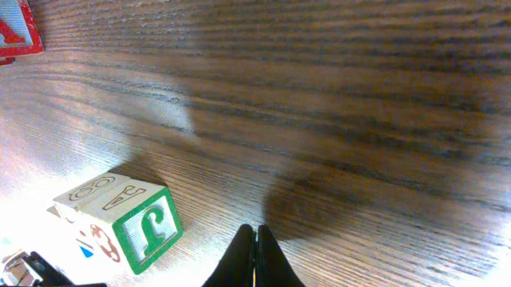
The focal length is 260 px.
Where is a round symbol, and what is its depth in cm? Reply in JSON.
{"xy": [100, 236], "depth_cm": 11.5}
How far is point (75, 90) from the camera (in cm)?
14.1
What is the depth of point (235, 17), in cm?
7.1
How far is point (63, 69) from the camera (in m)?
0.139
